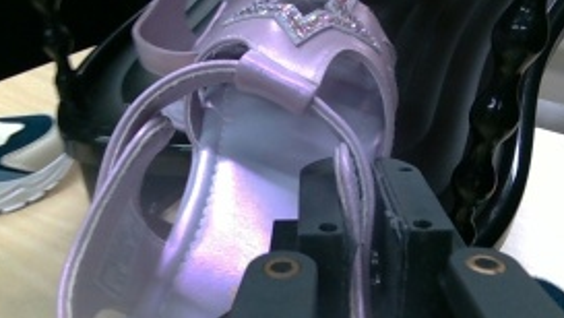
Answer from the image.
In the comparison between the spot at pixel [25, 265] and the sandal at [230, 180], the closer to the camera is the sandal at [230, 180].
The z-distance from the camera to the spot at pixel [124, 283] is 11.9 centimetres.
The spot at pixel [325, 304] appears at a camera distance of 8.3 centimetres.
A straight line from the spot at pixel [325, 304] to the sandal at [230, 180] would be 7.4 centimetres long.
